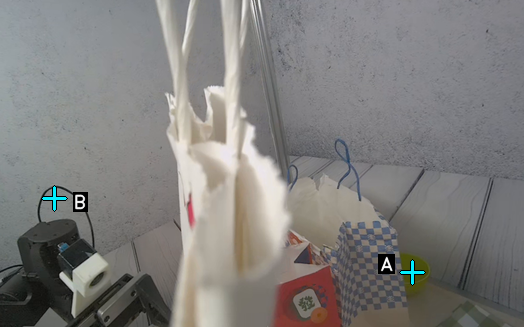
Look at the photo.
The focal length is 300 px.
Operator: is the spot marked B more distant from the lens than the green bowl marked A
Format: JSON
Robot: {"result": false}
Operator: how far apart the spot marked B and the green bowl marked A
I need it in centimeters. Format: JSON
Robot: {"result_cm": 82.2}
